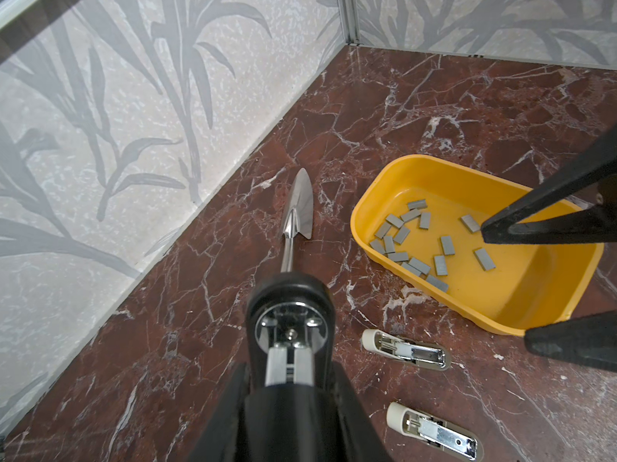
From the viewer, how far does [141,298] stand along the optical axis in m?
0.510

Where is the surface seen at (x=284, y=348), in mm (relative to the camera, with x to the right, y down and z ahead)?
(-8, 37, 86)

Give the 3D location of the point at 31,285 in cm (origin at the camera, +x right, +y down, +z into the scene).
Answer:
(-48.8, 9.0, 42.5)

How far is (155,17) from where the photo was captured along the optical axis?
0.411 meters

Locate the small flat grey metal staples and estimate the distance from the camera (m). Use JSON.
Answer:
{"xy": [402, 236], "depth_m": 0.406}

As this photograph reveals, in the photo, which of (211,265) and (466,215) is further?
(211,265)

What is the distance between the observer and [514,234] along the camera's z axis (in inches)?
6.45

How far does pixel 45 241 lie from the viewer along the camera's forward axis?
0.416 metres

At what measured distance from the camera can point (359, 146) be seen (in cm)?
52.6

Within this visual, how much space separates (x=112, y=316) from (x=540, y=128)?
83.6 centimetres

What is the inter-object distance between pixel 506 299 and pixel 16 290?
0.745 meters

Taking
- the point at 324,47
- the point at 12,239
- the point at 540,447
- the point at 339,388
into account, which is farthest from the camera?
the point at 324,47

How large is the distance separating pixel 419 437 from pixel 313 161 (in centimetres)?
44.0

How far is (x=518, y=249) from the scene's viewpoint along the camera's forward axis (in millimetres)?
358

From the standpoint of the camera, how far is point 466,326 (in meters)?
0.338

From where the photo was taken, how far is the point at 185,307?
470 mm

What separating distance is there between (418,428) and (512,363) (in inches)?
5.06

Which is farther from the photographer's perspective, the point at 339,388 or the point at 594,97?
the point at 594,97

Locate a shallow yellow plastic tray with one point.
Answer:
(444,160)
